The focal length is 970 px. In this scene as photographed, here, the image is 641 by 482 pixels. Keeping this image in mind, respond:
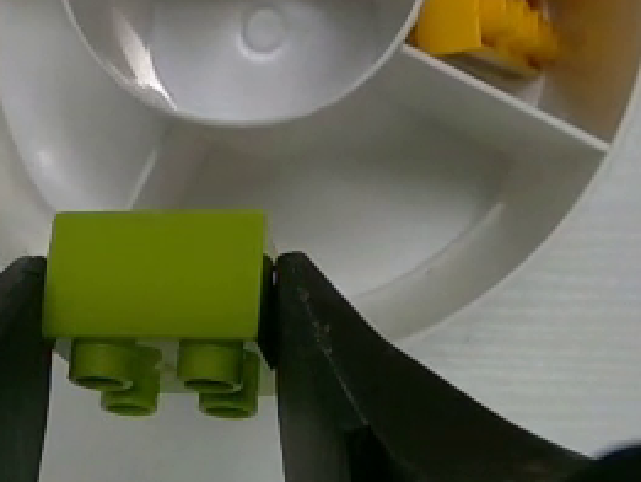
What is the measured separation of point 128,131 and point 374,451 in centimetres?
19.2

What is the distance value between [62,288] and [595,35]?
128 mm

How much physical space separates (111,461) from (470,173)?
0.128 meters

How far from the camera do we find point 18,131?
0.805ft

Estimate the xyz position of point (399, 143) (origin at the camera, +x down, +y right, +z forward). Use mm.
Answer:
(-25, 19, 251)

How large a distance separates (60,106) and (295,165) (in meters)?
0.065

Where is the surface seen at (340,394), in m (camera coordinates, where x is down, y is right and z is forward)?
(0.014, 0.002, 0.093)

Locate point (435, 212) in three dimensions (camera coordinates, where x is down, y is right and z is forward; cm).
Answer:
(-0.8, 2.8, 25.1)

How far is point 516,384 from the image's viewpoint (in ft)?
0.909

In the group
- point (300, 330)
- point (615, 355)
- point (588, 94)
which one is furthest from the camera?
point (615, 355)

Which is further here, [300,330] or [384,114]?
[384,114]

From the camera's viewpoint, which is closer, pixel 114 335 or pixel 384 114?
pixel 114 335

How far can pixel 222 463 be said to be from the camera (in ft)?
0.908

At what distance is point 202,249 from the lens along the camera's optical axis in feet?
0.442

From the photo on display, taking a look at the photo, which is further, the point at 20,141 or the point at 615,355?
the point at 615,355

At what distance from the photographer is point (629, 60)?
0.184m

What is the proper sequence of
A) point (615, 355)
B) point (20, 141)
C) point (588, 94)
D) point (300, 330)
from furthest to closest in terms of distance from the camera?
point (615, 355), point (20, 141), point (588, 94), point (300, 330)

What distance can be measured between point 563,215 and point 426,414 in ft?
0.322

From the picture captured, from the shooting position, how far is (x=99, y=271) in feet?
0.436

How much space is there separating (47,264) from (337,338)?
0.156 feet

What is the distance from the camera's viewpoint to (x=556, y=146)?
18.8 centimetres

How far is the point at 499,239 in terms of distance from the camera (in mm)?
198

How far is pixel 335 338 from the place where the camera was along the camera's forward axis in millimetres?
108
